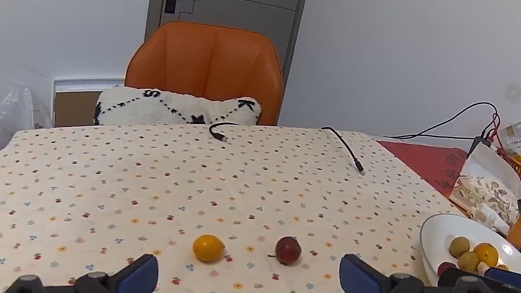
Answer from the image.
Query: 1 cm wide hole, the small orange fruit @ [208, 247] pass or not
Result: No.
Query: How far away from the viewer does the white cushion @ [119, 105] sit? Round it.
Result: The depth is 79 cm.
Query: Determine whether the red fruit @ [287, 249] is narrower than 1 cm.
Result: No.
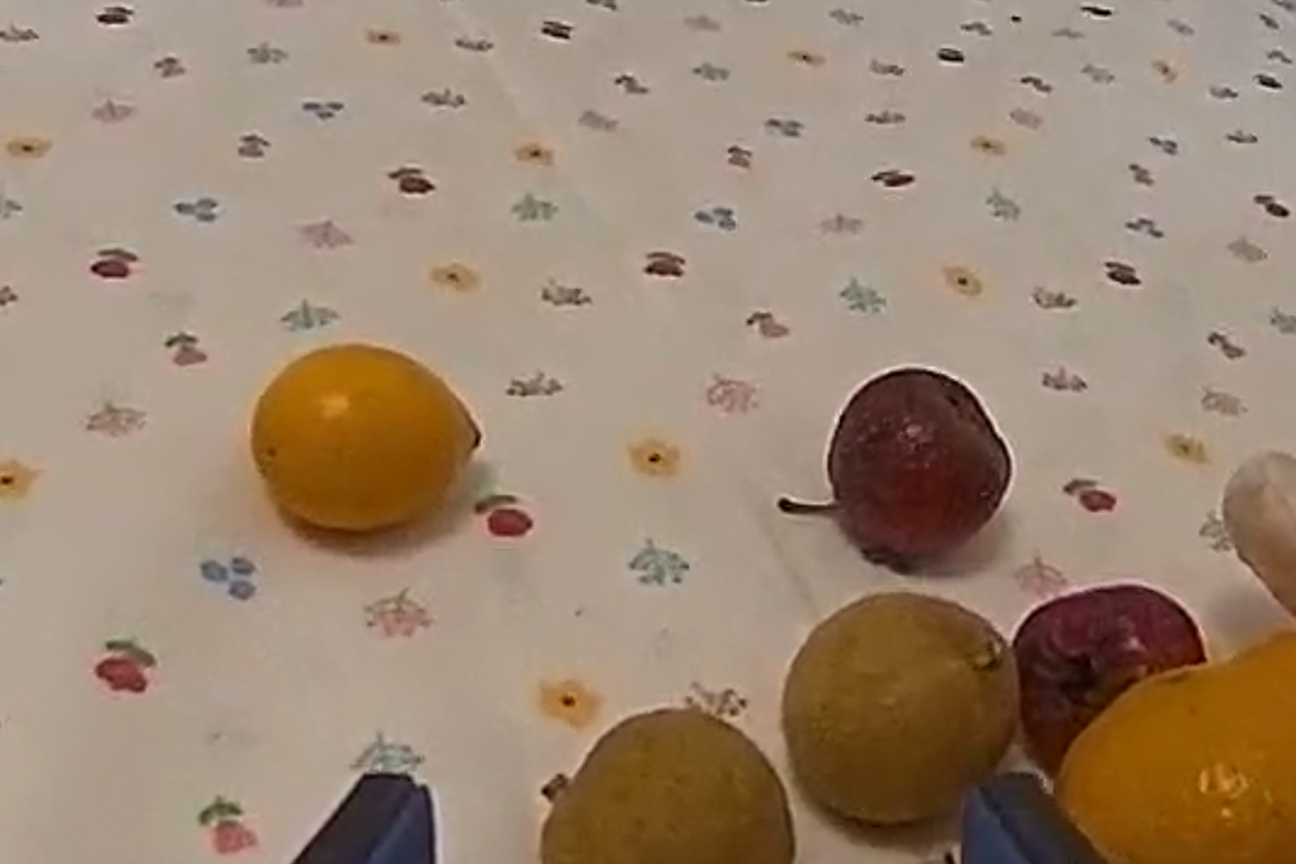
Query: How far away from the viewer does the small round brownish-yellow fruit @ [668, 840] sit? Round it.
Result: The depth is 17 cm.
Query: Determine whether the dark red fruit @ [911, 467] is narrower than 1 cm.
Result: No.
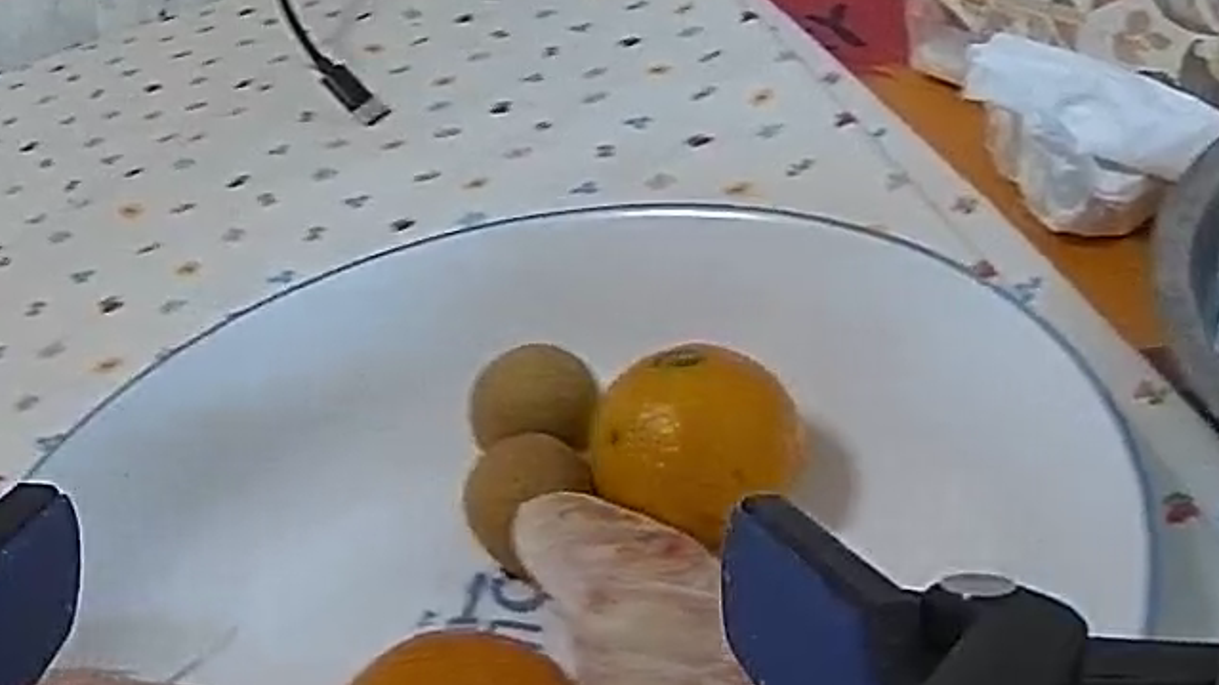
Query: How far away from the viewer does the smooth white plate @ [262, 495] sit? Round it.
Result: The depth is 29 cm.
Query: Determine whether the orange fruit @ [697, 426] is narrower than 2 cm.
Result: No.
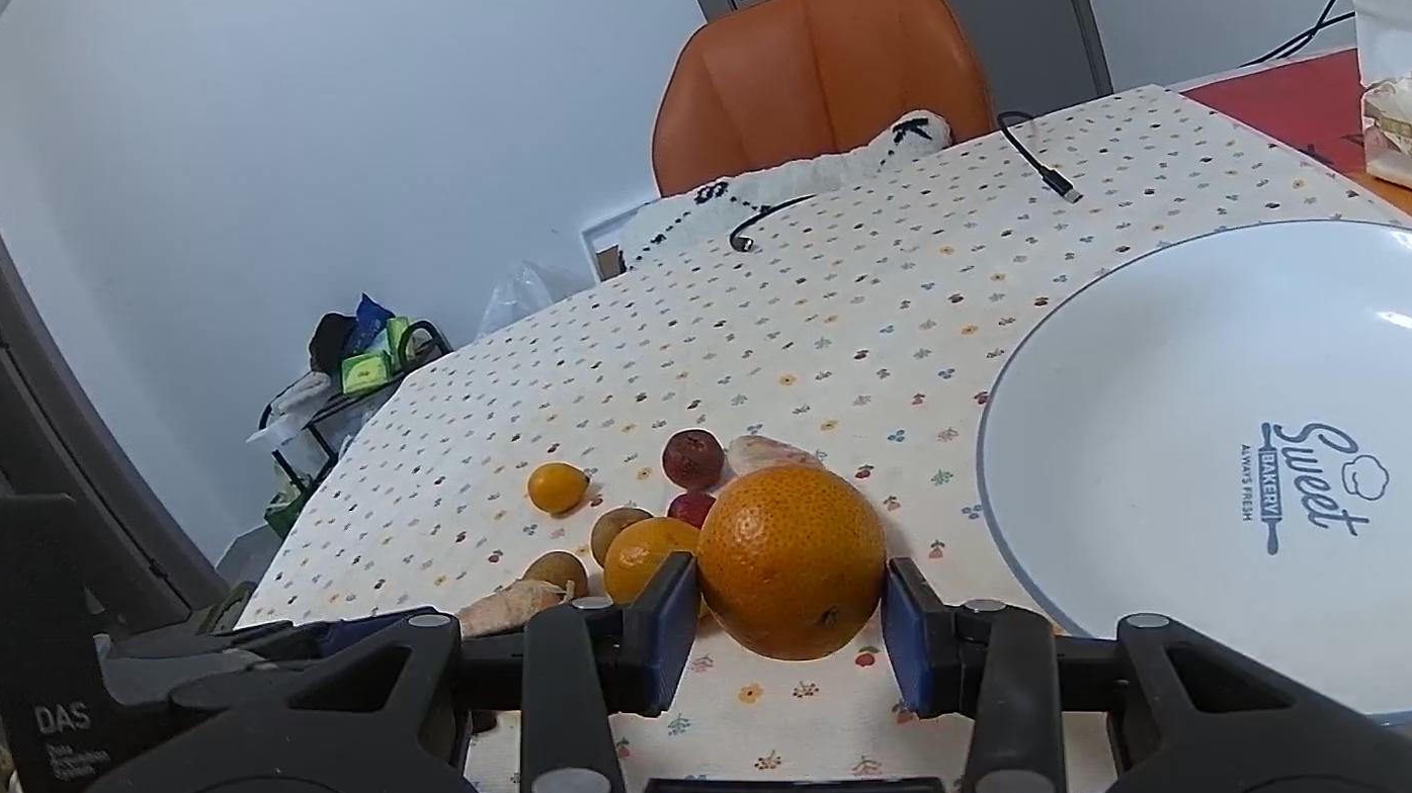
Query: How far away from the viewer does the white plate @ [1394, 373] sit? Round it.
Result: The depth is 19 cm.
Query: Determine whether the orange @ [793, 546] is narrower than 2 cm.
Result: No.
